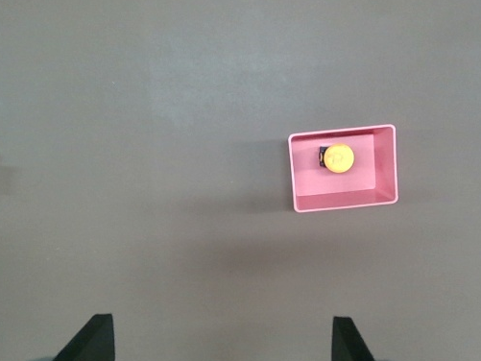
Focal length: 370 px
Input: narrower than 0.018 metres, the yellow button at 339,157? Return JSON.
Output: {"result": false}
Input: Which is the more distant of the yellow button at 339,157 and the pink bin at 369,183? Return JSON.
Output: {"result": "pink bin"}
